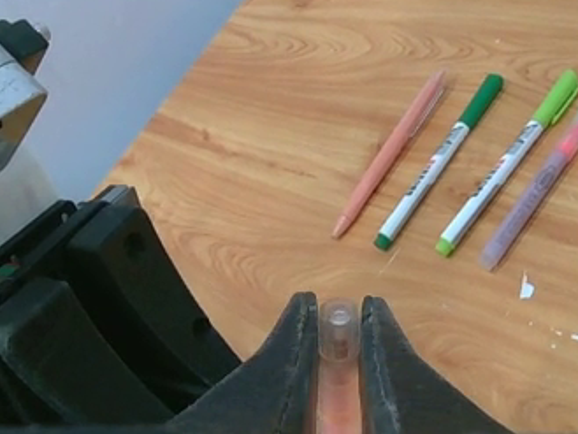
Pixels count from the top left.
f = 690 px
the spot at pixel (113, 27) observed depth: 29.1 in.
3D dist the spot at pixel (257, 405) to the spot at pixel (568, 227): 12.5 in.
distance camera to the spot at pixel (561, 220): 14.5 in.
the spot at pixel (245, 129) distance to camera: 24.0 in.
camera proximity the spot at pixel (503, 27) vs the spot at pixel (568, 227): The spot at pixel (568, 227).
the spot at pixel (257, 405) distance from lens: 3.5 in.
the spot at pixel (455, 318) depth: 14.7 in.
